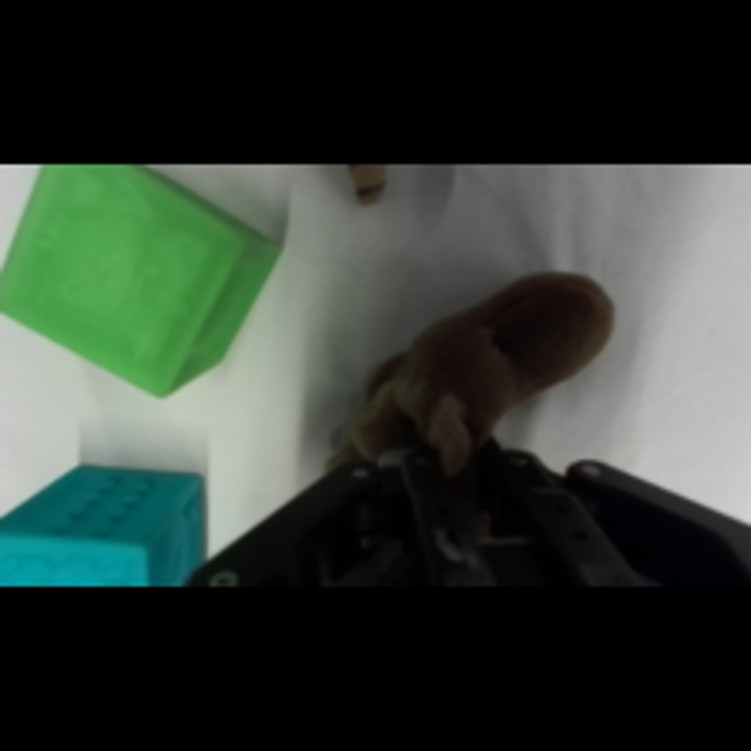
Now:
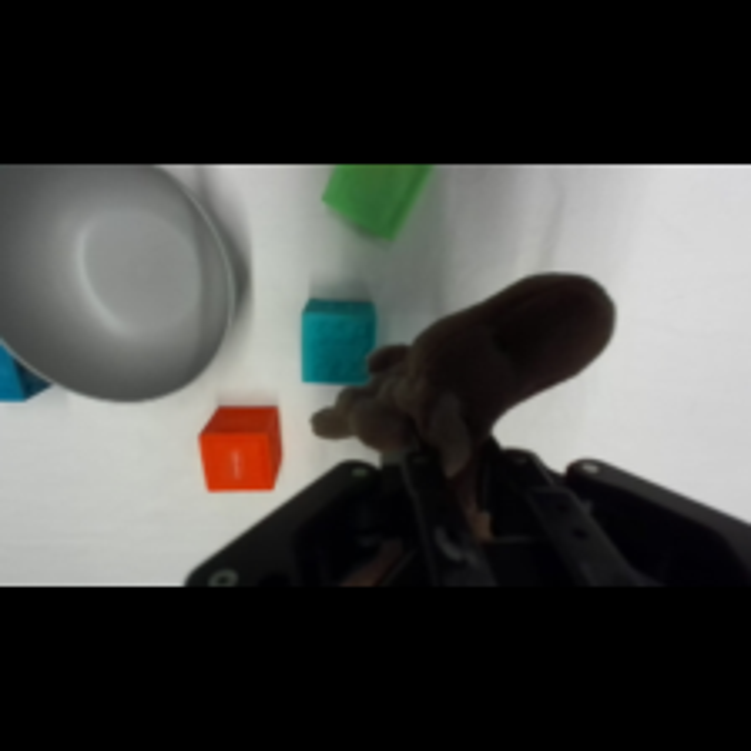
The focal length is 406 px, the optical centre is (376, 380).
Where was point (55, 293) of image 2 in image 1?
out of view
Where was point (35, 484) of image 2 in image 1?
out of view
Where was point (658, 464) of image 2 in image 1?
out of view
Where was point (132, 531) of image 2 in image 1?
out of view
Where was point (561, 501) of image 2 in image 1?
on the gripper
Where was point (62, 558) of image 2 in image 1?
out of view
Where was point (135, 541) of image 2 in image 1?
out of view
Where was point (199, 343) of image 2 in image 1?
out of view
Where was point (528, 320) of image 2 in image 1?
moved
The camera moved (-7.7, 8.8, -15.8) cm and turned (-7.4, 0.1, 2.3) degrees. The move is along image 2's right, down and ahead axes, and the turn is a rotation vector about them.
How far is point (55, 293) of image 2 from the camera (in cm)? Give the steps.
Match in image 1: out of view, so can't triangulate
Depth by eye ≈ 31.7 cm
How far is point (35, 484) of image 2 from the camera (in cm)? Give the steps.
Match in image 1: out of view, so can't triangulate
Depth by eye ≈ 39.6 cm
